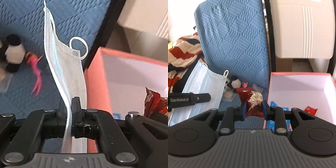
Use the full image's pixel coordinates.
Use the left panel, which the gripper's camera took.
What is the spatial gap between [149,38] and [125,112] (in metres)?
0.670

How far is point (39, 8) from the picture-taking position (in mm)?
392

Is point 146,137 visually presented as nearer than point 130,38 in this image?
Yes

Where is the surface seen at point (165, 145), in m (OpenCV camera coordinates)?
(0.033, 0.026, 0.069)

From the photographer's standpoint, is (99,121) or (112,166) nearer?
(112,166)

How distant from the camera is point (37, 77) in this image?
1.506 feet

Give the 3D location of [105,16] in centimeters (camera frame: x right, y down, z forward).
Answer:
(5.3, -15.6, 41.8)

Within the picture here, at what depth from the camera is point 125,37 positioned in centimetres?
136.0

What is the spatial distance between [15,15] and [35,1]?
64 mm

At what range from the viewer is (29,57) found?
47.7 cm

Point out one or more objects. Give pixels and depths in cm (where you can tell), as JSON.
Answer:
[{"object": "light blue face mask", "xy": [64, 65]}, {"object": "panda plush", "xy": [6, 51], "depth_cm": 43.8}, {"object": "pink box", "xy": [97, 85], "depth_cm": 42.5}]

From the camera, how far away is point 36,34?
1.465ft

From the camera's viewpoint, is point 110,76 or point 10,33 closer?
point 10,33

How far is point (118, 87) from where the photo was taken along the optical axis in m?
0.560

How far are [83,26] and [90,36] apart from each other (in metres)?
0.034

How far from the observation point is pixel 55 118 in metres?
0.106

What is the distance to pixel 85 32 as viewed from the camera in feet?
1.448

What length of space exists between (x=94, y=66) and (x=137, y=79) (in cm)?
17.2
